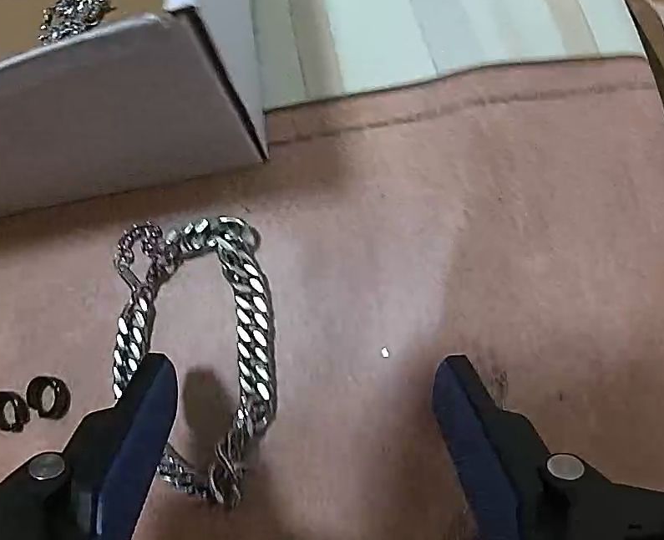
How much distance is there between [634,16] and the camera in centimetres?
36.8

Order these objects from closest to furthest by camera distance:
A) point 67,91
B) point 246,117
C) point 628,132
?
1. point 67,91
2. point 246,117
3. point 628,132

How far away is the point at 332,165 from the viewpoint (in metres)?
0.14

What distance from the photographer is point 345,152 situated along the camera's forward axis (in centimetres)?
14.2

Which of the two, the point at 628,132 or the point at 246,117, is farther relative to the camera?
the point at 628,132

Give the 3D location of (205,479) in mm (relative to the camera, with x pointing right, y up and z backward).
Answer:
(-34, -57, -128)

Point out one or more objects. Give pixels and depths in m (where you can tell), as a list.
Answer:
- open cardboard box (17, 141): 0.103 m
- silver chain bracelet (217, 333)

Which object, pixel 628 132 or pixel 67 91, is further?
pixel 628 132

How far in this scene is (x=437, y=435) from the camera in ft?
0.42

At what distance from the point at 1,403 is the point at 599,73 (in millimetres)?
218

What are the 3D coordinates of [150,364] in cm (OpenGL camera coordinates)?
(-4.0, -2.1, -10.9)

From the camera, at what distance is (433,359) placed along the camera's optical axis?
130mm

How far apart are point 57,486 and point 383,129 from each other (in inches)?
4.74

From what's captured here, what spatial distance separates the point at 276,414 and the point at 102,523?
0.217ft

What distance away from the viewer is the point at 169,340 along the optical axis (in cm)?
13.6

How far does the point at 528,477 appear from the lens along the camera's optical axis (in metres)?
0.08

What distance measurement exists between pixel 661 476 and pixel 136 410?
0.459ft

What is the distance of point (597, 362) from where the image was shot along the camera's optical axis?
0.415ft
